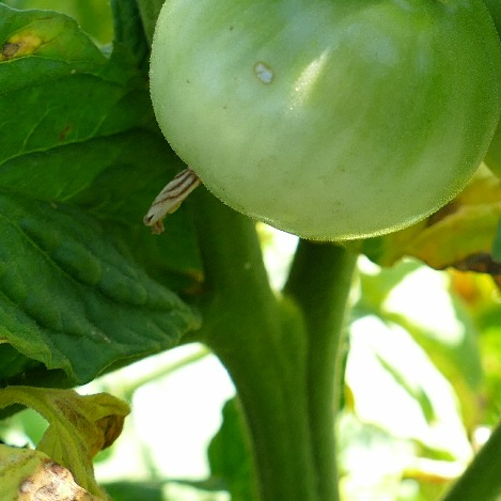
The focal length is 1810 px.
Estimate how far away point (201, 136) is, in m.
0.317
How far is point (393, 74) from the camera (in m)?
0.311
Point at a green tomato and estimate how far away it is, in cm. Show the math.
Position in the image: (323, 84)
Opposite edges: (160, 16), (484, 151)
Span in pixels = √((484 - 160)² + (151 - 16)²) = 351 px
Real span ≈ 6.1 cm
Depth = focal length × real span / span in pixels = 1810 × 6.1 / 351 = 31.5 cm
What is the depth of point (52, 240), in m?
0.350
